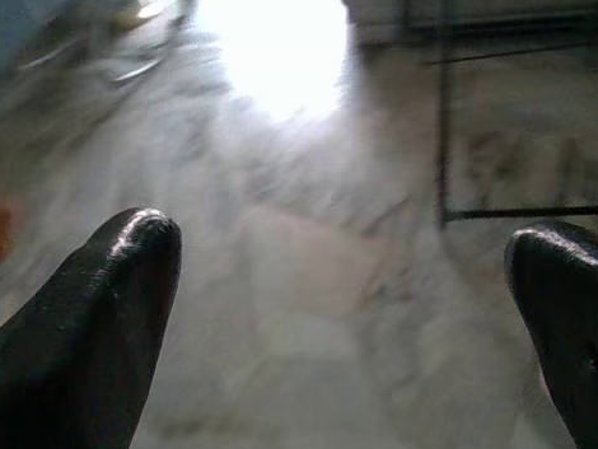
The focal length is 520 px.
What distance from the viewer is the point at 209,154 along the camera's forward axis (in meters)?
1.23

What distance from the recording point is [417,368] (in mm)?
816

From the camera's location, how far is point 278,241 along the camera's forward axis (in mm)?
1007

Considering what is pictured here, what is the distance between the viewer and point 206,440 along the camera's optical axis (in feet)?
2.58

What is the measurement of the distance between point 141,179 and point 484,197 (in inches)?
29.77

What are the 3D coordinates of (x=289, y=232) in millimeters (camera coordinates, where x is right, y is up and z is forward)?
(-18, -15, 1019)

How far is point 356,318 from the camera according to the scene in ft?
2.88

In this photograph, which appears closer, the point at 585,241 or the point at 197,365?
the point at 585,241

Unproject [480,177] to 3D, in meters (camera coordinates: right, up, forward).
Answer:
(0.379, 0.099, 1.060)

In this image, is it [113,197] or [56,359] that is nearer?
[56,359]

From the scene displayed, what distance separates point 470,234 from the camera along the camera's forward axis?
0.96 meters

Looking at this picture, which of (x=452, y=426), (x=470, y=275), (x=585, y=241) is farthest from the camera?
(x=470, y=275)

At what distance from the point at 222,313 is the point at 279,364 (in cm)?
14.2

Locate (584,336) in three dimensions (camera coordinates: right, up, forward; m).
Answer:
(0.042, -0.016, 0.073)

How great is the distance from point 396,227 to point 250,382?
40.0cm

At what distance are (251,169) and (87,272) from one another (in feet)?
3.65

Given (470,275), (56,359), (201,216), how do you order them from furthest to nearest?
(201,216)
(470,275)
(56,359)

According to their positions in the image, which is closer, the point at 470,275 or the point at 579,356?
the point at 579,356

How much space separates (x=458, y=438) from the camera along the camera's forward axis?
73.7cm

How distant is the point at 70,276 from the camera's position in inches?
2.76

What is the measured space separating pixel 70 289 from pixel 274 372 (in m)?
0.80

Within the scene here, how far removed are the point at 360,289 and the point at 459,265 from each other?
0.608ft

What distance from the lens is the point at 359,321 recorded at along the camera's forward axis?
874 millimetres
